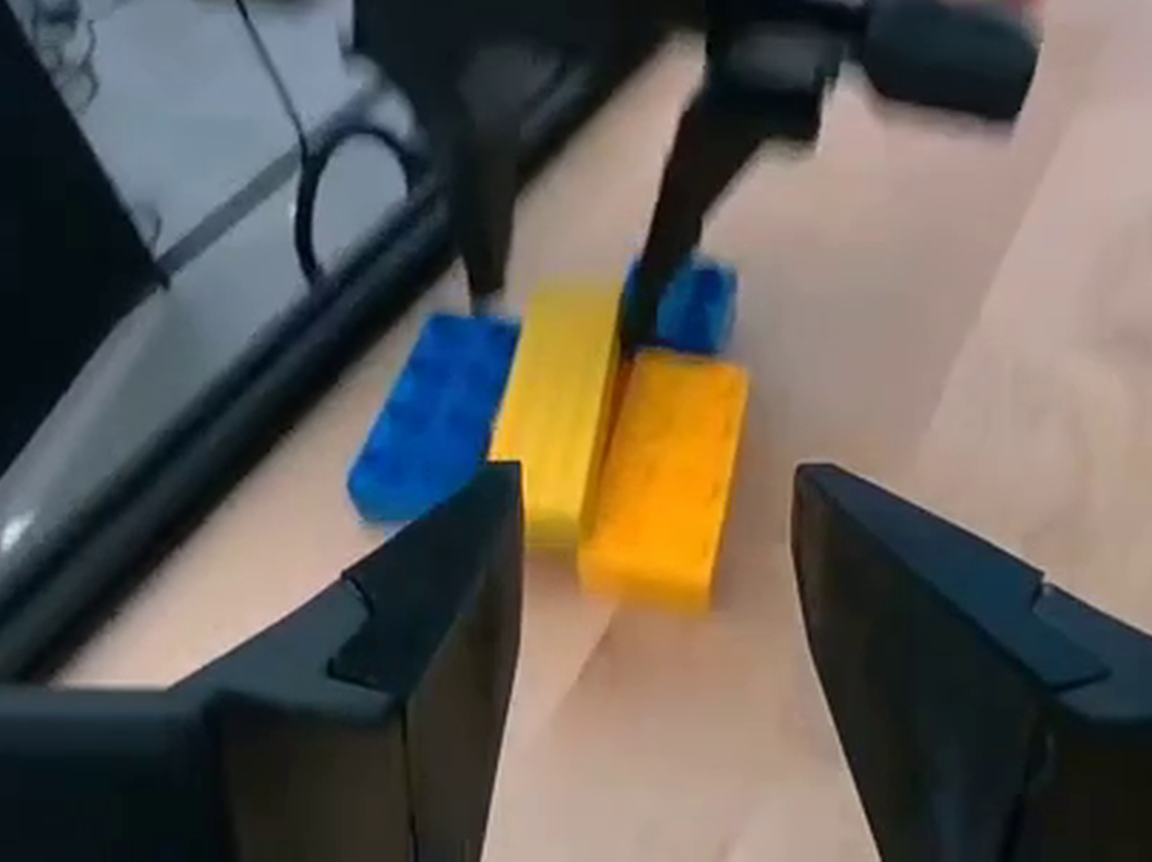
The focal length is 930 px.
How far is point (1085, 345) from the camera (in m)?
0.26
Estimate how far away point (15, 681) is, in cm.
21.9
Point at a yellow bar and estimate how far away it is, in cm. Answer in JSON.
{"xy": [669, 465], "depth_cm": 22.7}
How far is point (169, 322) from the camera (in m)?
1.51
